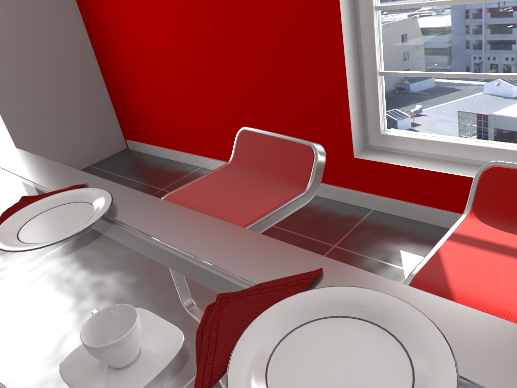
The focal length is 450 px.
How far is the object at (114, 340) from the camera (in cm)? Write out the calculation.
Edges: (115, 304), (115, 368)
Actual size ~ 7.1 cm
Size in the image = 368 - 304 = 64 px
Distance from the camera = focal length * actual size / size in the image = 450 * 7.1 / 64 = 49.9 cm
